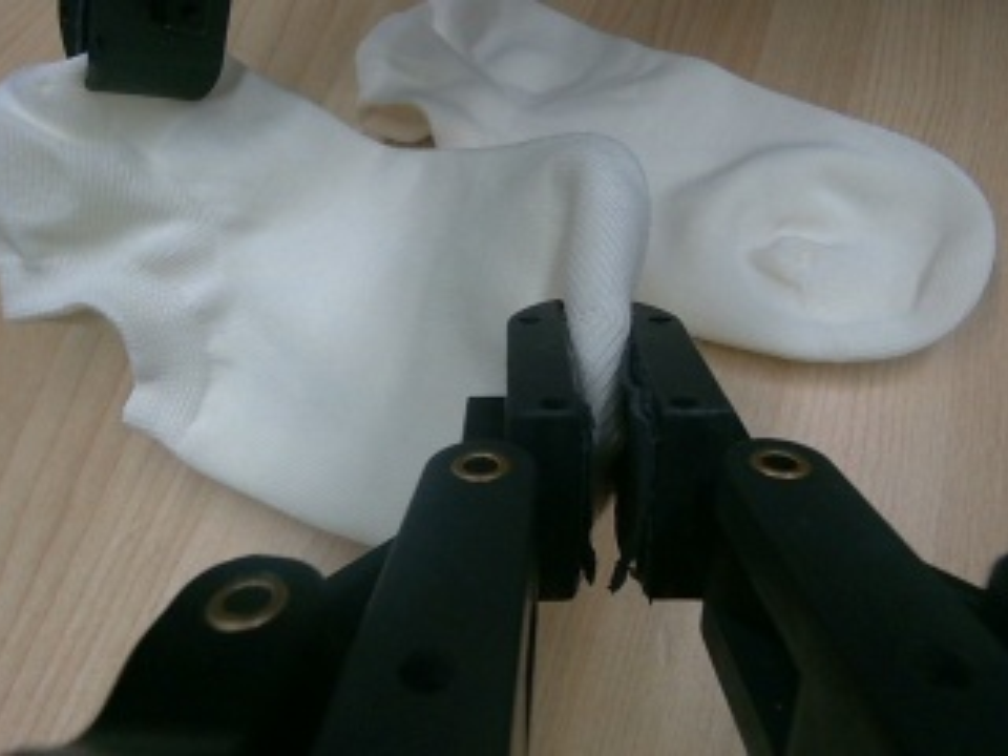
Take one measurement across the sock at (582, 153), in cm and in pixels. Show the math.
True span: about 18.2 cm
Edges: (361, 69), (974, 302)
Span in pixels = sqrt((974 - 361)^2 + (302 - 69)^2) = 656 px
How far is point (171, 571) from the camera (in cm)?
15.0
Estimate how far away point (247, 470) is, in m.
0.145
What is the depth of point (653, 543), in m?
0.086
